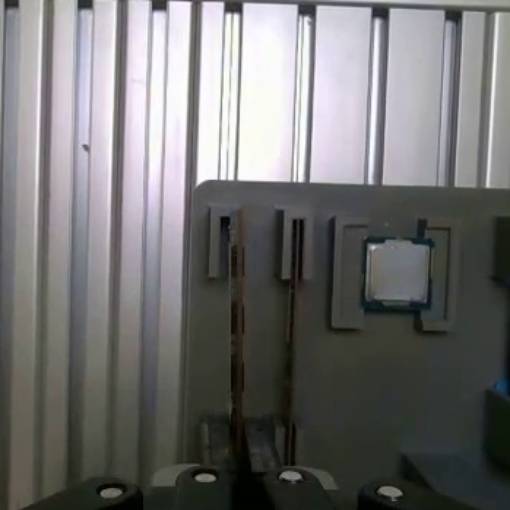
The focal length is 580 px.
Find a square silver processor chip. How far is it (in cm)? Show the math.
Location: (395, 260)
Endpoints: (396, 306), (399, 239)
Size in pixels = √((399 - 396)² + (306 - 239)²) = 67 px
True size ≈ 3.4 cm
Distance = focal length × true size / size in pixels = 580 × 3.4 / 67 = 29.4 cm
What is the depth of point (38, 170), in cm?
31.0
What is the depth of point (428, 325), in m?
0.296
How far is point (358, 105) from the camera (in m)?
0.307
